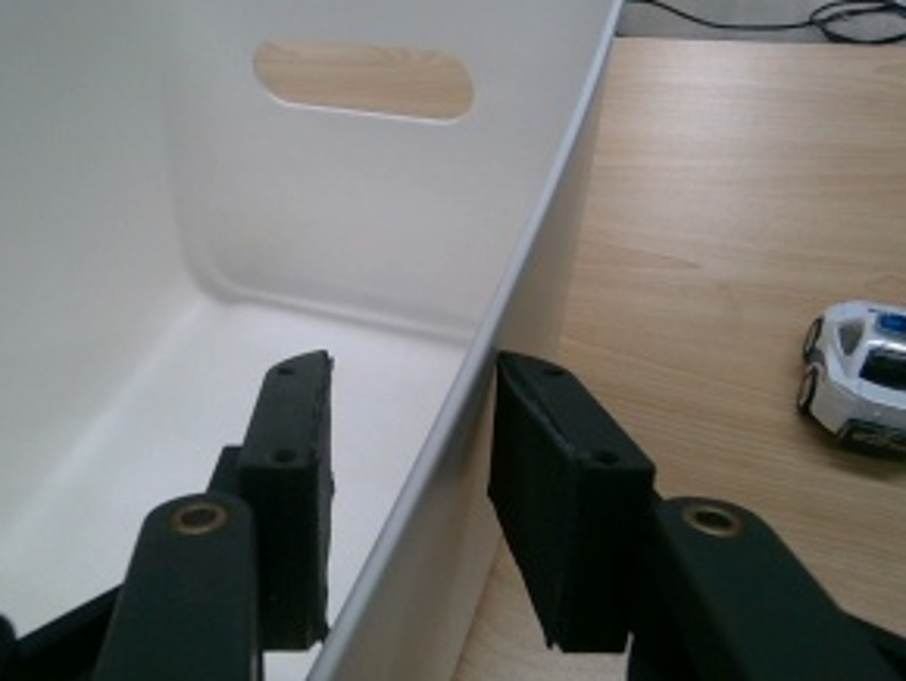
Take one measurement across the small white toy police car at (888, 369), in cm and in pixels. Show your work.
Physical size: about 4.8 cm
Edge pixels: (874, 452), (899, 307)
Apparent size = sqrt((899 - 874)^2 + (452 - 307)^2) = 147 px
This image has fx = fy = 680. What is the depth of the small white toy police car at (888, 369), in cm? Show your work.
Distance from the camera = focal length * physical size / apparent size = 680 * 4.8 / 147 = 22.2 cm
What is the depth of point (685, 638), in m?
0.061
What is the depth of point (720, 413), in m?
0.248
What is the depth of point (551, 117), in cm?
21.9
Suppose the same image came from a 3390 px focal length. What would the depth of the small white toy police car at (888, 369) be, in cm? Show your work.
Distance from the camera = focal length * physical size / apparent size = 3390 * 4.8 / 147 = 110.7 cm
